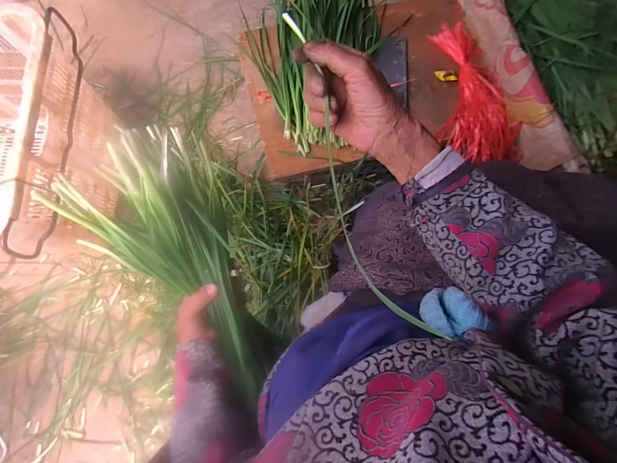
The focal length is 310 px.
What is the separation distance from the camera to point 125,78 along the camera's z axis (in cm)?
104.8

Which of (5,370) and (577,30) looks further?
(5,370)

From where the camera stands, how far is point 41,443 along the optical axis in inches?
31.68

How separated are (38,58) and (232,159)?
0.47 m

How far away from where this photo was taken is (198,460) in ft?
1.20

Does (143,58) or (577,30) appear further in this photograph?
(143,58)

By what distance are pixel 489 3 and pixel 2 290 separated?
55.79 inches

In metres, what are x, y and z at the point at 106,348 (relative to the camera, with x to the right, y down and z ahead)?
(-0.550, 0.318, 0.852)

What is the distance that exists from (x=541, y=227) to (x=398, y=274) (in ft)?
0.53

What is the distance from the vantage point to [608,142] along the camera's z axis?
1.909ft

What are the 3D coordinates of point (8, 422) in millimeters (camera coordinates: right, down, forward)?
(-783, 498, 814)

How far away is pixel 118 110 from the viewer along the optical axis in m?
1.01

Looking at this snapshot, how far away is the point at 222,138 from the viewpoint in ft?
3.19

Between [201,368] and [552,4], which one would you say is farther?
[552,4]

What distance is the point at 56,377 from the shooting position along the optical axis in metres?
0.84

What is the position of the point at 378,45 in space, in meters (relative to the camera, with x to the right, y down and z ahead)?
(0.154, -0.407, 0.685)

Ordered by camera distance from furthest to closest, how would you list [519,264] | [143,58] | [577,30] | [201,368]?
[143,58]
[577,30]
[201,368]
[519,264]

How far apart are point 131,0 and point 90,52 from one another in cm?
24.2

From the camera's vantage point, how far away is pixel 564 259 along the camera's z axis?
0.29m

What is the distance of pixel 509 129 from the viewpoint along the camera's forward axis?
0.66 metres

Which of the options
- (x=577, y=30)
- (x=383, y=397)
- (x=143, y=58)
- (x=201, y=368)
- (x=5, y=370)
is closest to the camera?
(x=383, y=397)

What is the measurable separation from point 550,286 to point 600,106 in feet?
1.76

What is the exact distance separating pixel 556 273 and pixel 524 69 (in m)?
0.52
